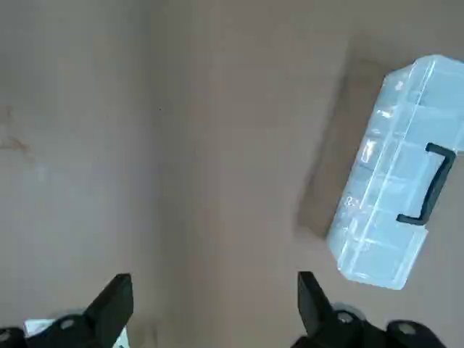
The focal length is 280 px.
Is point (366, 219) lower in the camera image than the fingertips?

no

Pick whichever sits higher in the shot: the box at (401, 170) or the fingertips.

the box at (401, 170)

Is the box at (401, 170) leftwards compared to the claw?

no

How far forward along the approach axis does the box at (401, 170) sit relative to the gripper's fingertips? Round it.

about 31 cm

